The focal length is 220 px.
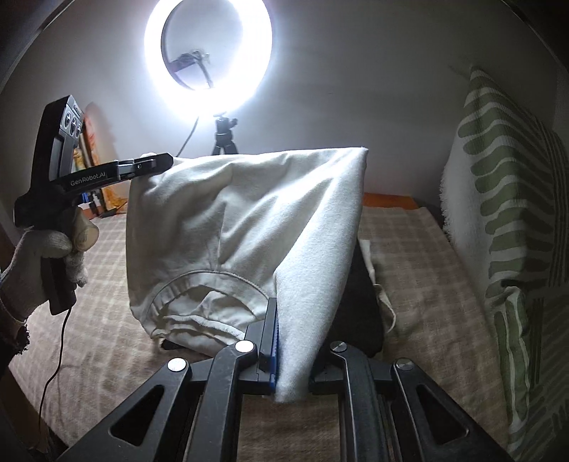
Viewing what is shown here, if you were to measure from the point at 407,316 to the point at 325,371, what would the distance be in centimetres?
30.3

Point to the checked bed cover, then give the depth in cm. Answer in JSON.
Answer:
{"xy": [420, 277], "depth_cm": 36.6}

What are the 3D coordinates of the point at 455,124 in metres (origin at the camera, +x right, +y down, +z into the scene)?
(0.427, -0.313, 0.364)

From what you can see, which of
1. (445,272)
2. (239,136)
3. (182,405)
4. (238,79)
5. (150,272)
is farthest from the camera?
(239,136)

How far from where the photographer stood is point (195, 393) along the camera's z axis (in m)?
0.059

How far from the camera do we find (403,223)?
477 mm

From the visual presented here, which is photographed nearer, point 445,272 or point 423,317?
point 423,317

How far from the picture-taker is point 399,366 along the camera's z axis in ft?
0.203

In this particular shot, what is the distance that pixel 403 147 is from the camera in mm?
441

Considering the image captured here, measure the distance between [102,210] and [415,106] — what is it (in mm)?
875

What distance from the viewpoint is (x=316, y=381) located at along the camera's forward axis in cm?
6.5

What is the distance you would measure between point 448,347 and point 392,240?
0.253 m

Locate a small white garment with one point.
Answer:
(242, 227)

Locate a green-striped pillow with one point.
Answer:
[505,227]

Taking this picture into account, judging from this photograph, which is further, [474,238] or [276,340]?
[474,238]

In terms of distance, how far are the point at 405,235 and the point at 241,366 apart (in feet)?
1.578

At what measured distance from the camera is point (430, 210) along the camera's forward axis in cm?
55.8

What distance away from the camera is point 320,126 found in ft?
1.389

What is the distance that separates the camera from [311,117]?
408mm

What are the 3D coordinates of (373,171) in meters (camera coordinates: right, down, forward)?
(0.218, -0.190, 0.498)
